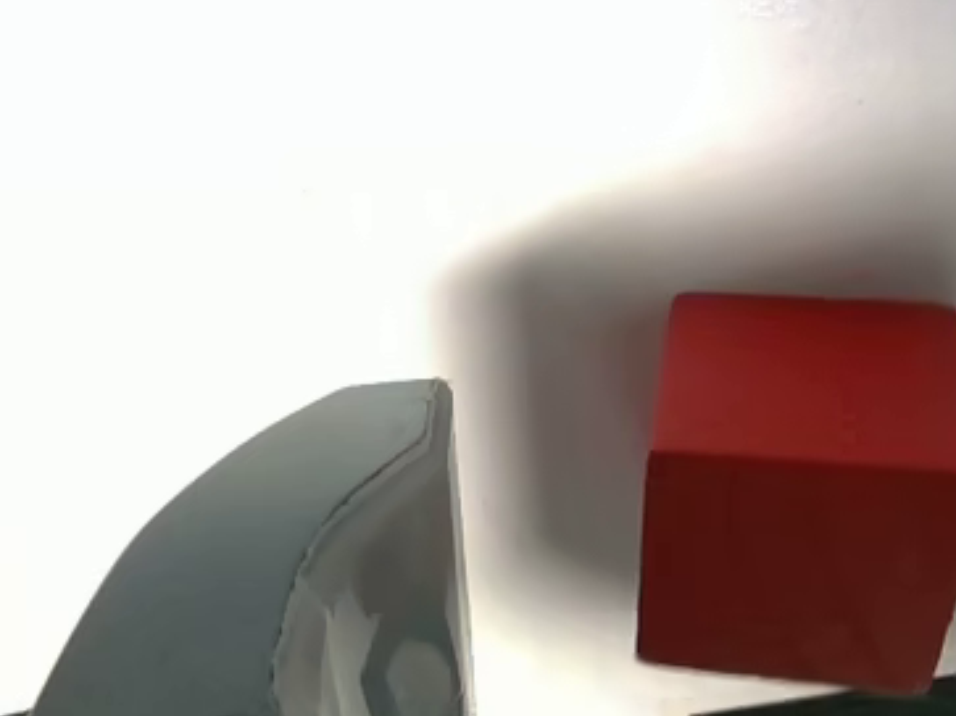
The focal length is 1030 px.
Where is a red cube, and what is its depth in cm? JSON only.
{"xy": [820, 464], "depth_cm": 12.2}
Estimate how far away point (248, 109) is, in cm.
15.3
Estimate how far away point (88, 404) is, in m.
0.20
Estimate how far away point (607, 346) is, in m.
0.16
